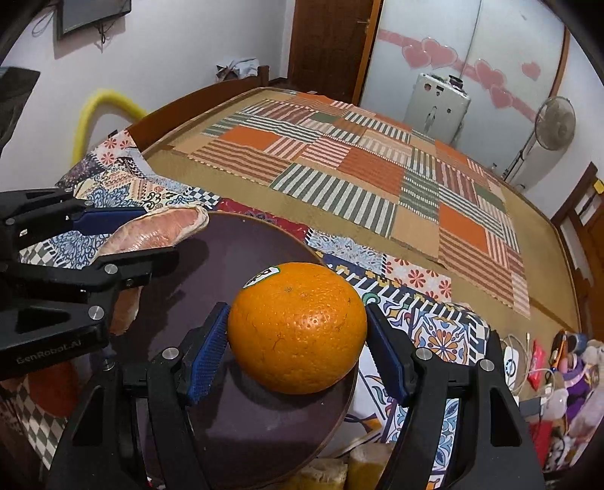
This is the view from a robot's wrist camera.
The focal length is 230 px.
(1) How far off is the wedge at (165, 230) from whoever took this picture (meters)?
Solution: Maybe 0.129 m.
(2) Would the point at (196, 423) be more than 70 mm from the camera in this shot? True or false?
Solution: true
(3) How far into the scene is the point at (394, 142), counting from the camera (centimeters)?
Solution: Its depth is about 75.5 cm.
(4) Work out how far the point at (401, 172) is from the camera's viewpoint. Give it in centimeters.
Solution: 62.6 cm or so.
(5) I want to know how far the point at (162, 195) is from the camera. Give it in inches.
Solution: It's roughly 8.8 in from the lens.
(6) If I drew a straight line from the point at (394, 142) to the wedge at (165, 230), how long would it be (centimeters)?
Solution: Looks like 86.8 cm.
